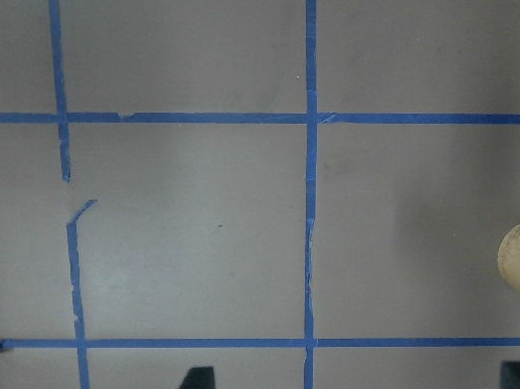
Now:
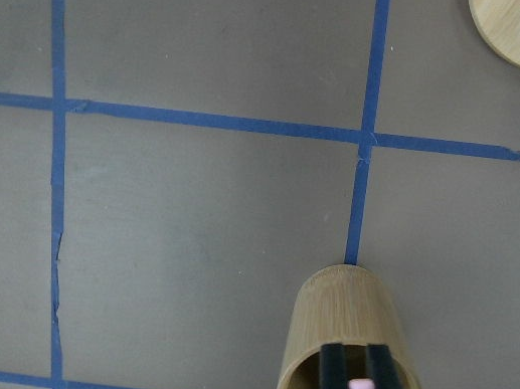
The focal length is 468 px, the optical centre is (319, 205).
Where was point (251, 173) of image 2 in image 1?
[462, 156]
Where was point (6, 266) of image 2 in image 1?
[268, 251]
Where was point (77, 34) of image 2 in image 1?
[326, 63]
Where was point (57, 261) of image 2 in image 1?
[310, 242]
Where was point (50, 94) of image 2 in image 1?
[305, 111]
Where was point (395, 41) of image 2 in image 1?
out of view
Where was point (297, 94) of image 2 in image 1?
[495, 92]
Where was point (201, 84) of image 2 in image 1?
[422, 92]
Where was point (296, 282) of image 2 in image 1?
[498, 237]
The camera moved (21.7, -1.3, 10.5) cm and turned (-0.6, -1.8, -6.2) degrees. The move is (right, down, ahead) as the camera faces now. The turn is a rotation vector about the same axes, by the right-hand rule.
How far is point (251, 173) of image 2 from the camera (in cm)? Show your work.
Match in image 1: (462, 156)
Lens distortion: small
Without the rotation = (462, 156) rotated by (0.6, 1.8, 6.2) degrees = (483, 167)
Parallax in x = 483 - 251 = 232 px
Pixels from centre = 483 - 319 = 164 px
Depth = (focal length · move right - pixels from centre · move ahead) / parallax = (468 · 21.7 - 164 · 10.5) / 232 = (10155.6 - 1722) / 232 = 8433.6 / 232 = 36.4 cm
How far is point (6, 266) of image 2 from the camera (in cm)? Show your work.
Match in image 1: (268, 251)
Lens distortion: small
Without the rotation = (268, 251) rotated by (0.6, 1.8, 6.2) degrees = (278, 241)
Parallax in x = 278 - 6 = 272 px
Pixels from centre = 278 - 319 = -41 px
Depth = (focal length · move right - pixels from centre · move ahead) / parallax = (468 · 21.7 - (-41) · 10.5) / 272 = (10155.6 - (-430.5)) / 272 = 10586.1 / 272 = 38.9 cm
